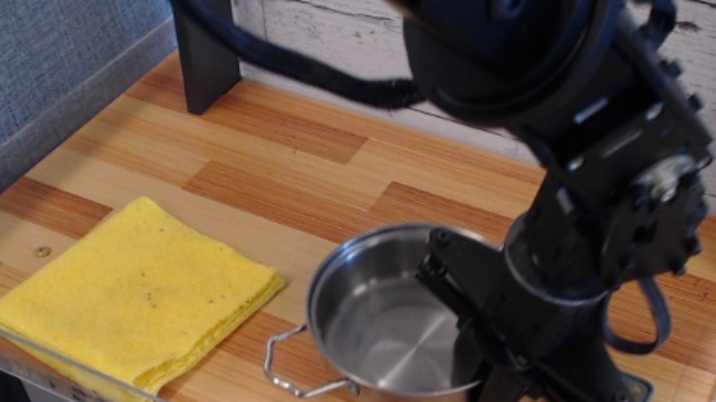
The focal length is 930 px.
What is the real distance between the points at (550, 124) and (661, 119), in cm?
2.9
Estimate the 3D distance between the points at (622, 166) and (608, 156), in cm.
0.8
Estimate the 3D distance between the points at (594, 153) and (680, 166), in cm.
3.4
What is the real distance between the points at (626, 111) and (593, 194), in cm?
3.2
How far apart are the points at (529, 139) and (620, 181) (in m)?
0.035
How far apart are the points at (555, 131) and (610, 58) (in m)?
0.025
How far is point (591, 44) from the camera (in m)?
0.182
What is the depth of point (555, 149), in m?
0.234
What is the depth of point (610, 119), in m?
0.225
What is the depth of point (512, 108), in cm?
19.0
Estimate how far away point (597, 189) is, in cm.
24.7
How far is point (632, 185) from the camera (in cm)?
24.9
